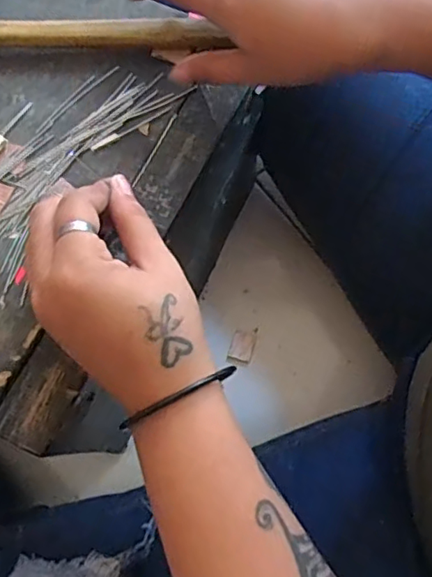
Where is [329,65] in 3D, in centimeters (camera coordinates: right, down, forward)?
(5.9, -11.6, 28.0)

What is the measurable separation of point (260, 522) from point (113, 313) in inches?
4.36

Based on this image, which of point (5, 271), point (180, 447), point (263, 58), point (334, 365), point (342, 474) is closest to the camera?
point (180, 447)

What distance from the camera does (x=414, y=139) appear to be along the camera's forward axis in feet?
1.253

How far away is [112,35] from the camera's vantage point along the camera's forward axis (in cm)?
34.1

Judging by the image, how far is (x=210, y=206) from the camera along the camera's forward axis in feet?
1.372

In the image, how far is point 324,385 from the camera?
0.491 metres

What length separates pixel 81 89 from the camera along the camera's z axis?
0.348 metres

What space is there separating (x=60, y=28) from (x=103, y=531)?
313 mm

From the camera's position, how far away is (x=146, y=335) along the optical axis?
25.0 cm

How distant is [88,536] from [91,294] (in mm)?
184

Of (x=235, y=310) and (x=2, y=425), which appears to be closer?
(x=2, y=425)

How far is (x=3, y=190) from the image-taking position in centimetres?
32.7

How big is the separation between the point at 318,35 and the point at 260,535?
23.6 cm

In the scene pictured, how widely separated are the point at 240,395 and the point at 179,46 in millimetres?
283

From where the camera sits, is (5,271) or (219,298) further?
(219,298)

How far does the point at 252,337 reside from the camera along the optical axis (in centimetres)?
50.6

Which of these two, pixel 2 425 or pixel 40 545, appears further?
pixel 40 545

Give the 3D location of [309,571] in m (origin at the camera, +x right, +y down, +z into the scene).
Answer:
(0.041, 0.123, 0.251)

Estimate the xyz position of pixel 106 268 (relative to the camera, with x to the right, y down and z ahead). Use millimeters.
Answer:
(-49, -9, 247)

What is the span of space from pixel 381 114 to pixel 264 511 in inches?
10.94

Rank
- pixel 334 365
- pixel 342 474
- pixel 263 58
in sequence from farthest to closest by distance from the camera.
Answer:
pixel 334 365, pixel 342 474, pixel 263 58

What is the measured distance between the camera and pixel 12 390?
0.299 meters
